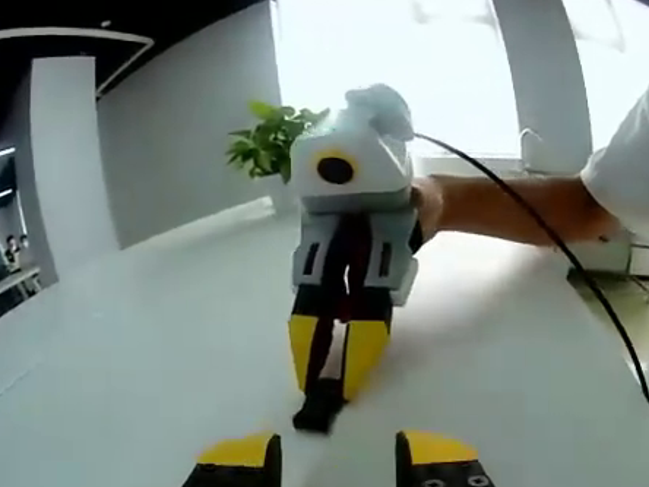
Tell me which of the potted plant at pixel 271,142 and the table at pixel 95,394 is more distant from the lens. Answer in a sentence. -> Checking the potted plant at pixel 271,142 against the table at pixel 95,394, the farther from the camera turns out to be the potted plant.
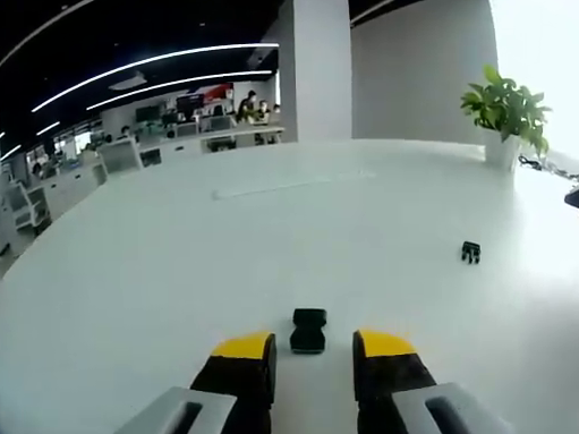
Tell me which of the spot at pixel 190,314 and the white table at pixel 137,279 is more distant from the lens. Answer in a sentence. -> Checking the spot at pixel 190,314 against the white table at pixel 137,279, the farther from the camera turns out to be the white table at pixel 137,279.
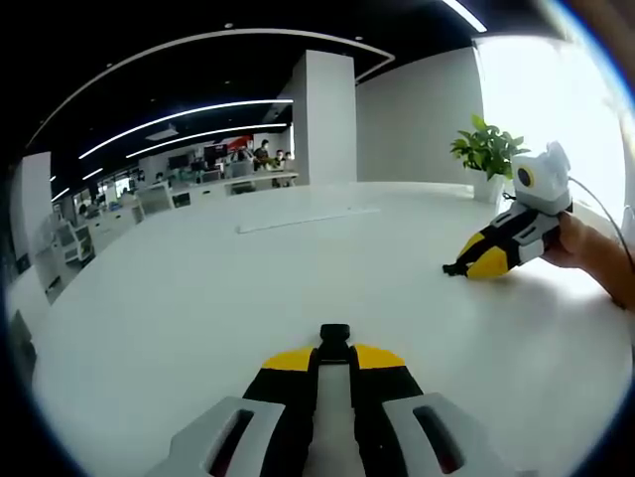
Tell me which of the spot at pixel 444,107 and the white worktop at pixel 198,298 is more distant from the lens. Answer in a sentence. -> Checking the spot at pixel 444,107 against the white worktop at pixel 198,298, the farther from the camera turns out to be the spot at pixel 444,107.
